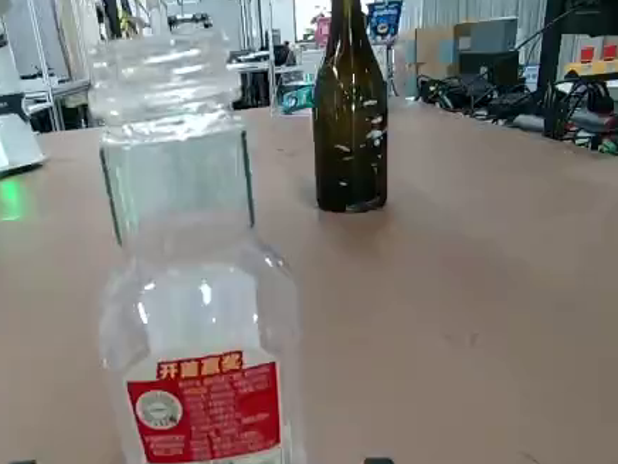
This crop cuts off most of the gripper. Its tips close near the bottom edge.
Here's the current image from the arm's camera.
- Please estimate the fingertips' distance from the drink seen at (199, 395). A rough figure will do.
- 0.02 m
